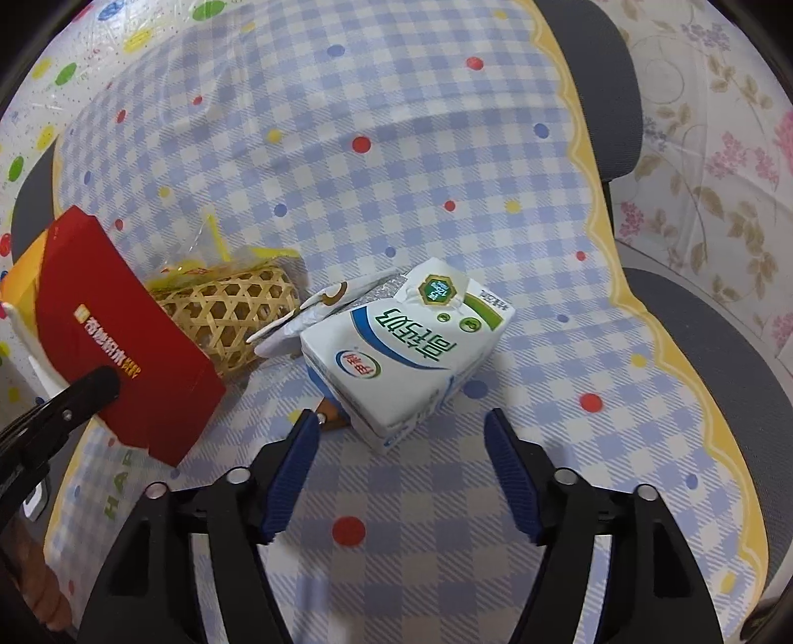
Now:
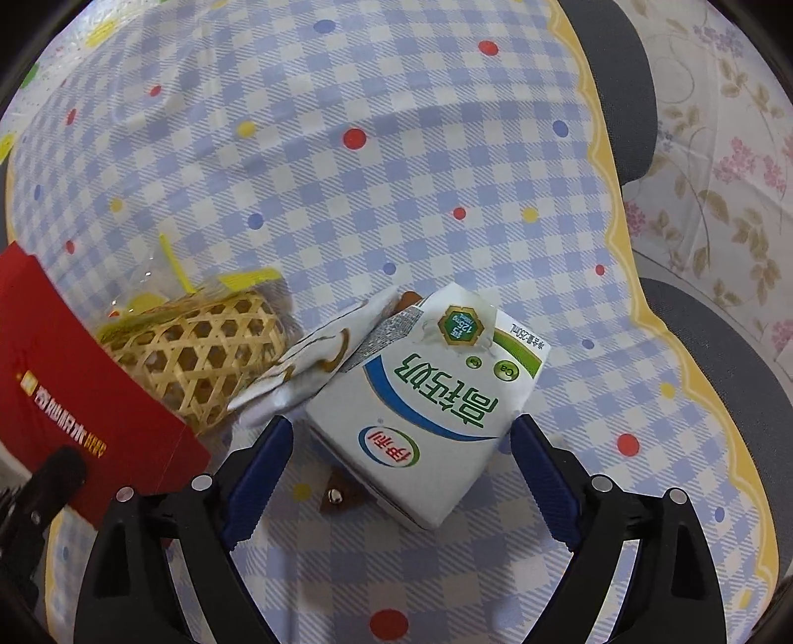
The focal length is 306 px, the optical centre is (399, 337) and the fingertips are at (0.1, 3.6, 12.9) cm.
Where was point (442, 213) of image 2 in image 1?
[435, 206]
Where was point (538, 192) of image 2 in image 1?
[521, 187]
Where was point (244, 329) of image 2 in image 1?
[265, 292]
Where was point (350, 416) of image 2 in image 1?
[332, 340]
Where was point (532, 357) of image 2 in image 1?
[494, 316]
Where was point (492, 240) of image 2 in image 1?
[479, 229]
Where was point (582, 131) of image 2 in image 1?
[562, 132]
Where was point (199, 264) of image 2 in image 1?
[232, 243]
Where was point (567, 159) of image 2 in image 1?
[548, 157]
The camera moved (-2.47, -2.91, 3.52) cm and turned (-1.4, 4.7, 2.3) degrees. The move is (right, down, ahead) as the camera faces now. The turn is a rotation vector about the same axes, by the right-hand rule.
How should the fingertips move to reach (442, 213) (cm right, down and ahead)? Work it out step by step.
Same point in image 1: (435, 206)
Lens distortion: small
Without the rotation = (435, 206) rotated by (1.4, -4.7, -2.3) degrees = (405, 197)
Disparity in x = 405 - 442 = -37 px
Pixels from centre = 405 - 399 = 6 px
Depth = (focal length * move right - pixels from centre * move ahead) / disparity = (306 * (-2.47) - 6 * 3.52) / (-37) = (-755.82 - 21.12) / (-37) = -776.94 / (-37) = 21.0 cm
Right of the camera ~ 3.1 cm
Down from the camera ~ -9.1 cm
Offset = (right, down, depth) - fingertips = (3.1, -9.1, 21.0) - (0.1, 3.6, 12.9) = (3.0, -12.7, 8.1) cm
Would the fingertips close on that exact spot? no
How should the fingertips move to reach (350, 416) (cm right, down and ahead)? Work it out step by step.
Same point in image 1: (332, 340)
Lens distortion: small
Without the rotation = (332, 340) rotated by (1.4, -4.7, -2.3) degrees = (305, 336)
Disparity in y = 336 - 416 = -80 px
Pixels from centre = 336 - 337 = -1 px
Depth = (focal length * move down - pixels from centre * move ahead) / disparity = (306 * (-2.91) - (-1) * 3.52) / (-80) = (-890.46 - (-3.52)) / (-80) = -886.94 / (-80) = 11.1 cm
Right of the camera = (x - centre x) * depth / focal length = (350 - 399) * 11.1 / 306 = -1.8 cm
Down from the camera = (y - centre y) * depth / focal length = (416 - 337) * 11.1 / 306 = 2.9 cm
Offset = (right, down, depth) - fingertips = (-1.8, 2.9, 11.1) - (0.1, 3.6, 12.9) = (-1.9, -0.7, -1.8) cm
Would the fingertips close on that exact spot? maybe
